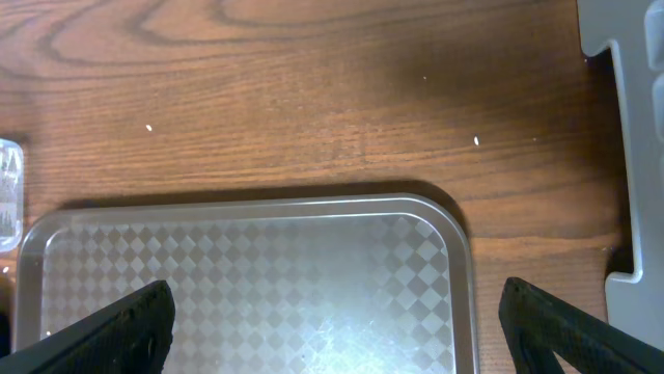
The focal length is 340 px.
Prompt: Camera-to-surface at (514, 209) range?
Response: 245 millimetres.

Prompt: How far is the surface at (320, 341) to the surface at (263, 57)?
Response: 247 millimetres.

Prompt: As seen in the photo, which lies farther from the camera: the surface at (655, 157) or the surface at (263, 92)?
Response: The surface at (263, 92).

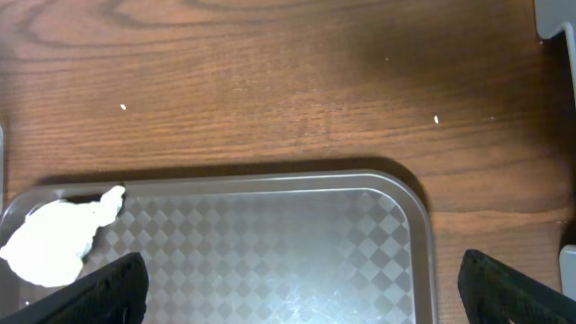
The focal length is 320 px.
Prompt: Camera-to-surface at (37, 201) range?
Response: 335 millimetres.

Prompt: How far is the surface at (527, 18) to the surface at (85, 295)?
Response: 320 millimetres.

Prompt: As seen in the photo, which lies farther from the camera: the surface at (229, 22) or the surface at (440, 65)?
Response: The surface at (229, 22).

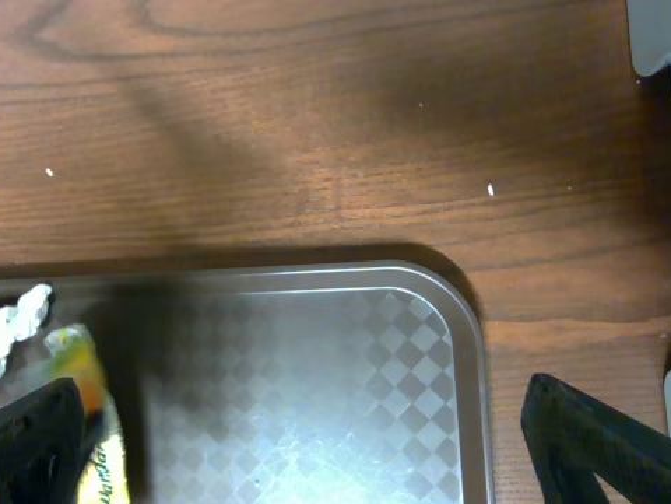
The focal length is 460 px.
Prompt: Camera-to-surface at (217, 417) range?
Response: 273 millimetres.

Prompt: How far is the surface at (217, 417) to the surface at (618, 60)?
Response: 307 millimetres.

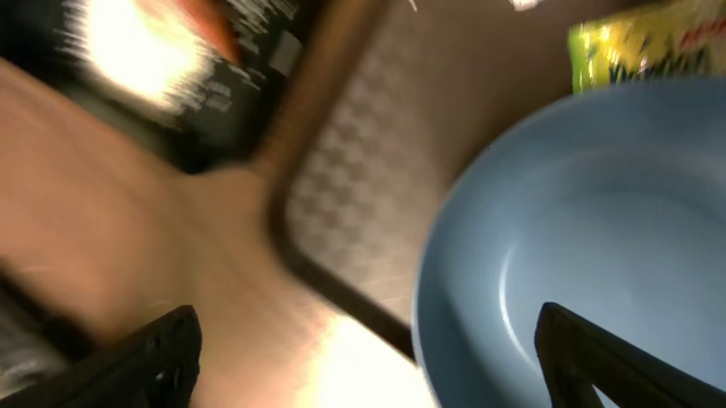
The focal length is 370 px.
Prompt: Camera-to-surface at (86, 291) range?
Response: 303 millimetres.

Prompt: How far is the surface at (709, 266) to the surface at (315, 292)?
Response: 214 millimetres.

